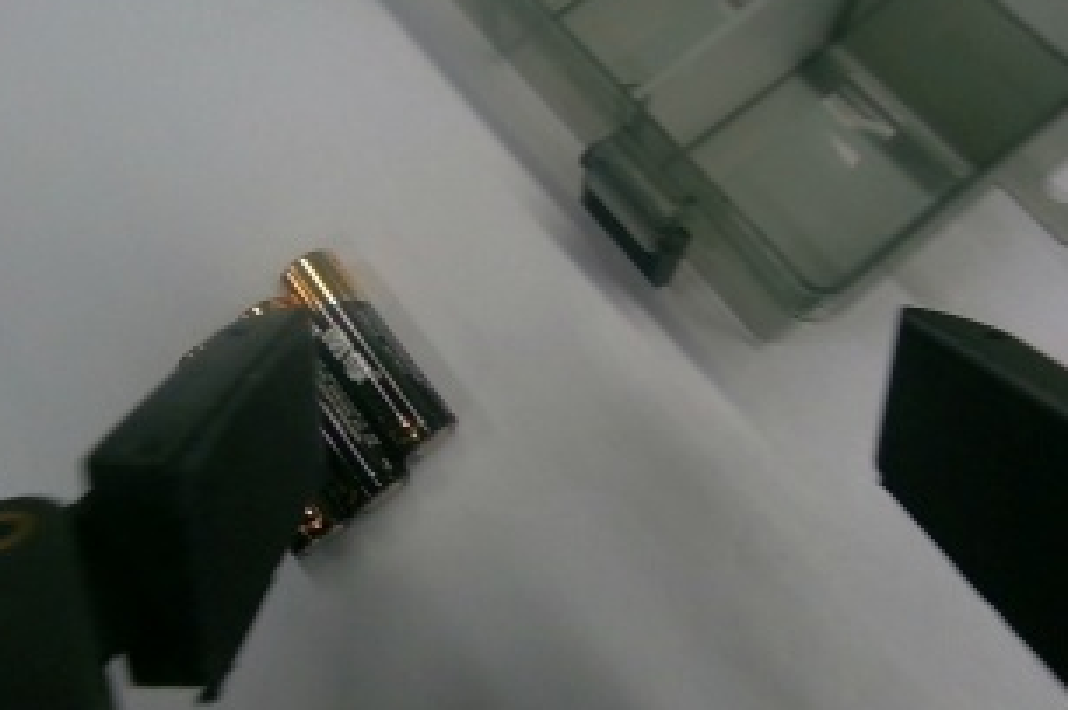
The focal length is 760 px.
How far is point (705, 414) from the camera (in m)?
0.16
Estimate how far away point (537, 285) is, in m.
0.17
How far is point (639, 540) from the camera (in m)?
0.16
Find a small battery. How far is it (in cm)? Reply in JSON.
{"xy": [372, 365], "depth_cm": 15.7}
